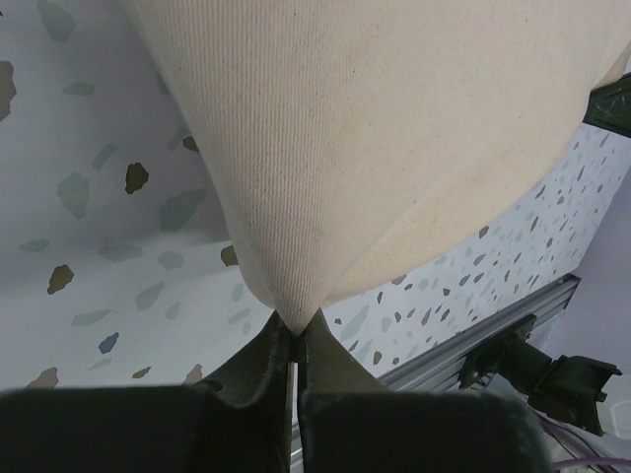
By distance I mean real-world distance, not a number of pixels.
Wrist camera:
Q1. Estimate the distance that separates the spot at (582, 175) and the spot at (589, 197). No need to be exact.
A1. 9 centimetres.

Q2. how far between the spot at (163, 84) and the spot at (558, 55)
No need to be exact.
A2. 16 centimetres.

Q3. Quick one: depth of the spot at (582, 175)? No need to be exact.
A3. 49 centimetres.

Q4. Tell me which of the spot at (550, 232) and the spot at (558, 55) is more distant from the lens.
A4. The spot at (550, 232).

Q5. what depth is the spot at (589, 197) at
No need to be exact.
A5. 56 centimetres.

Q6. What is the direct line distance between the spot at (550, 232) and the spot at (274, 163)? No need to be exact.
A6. 52 centimetres.

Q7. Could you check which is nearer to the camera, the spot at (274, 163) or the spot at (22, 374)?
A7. The spot at (274, 163).

